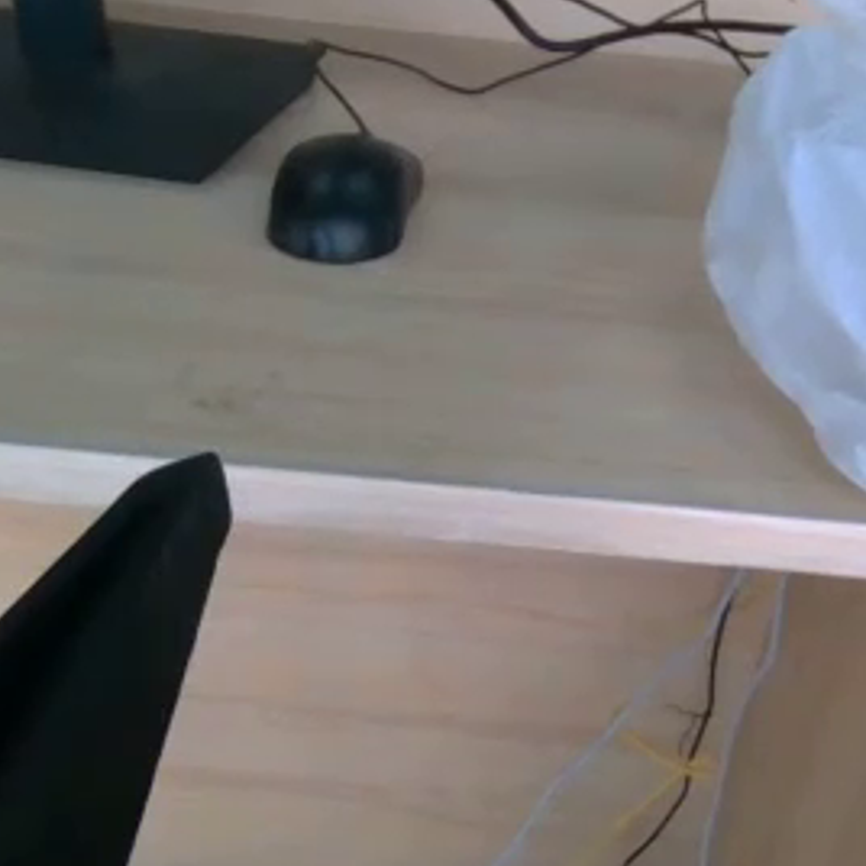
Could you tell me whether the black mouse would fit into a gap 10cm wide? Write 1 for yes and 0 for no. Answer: 1
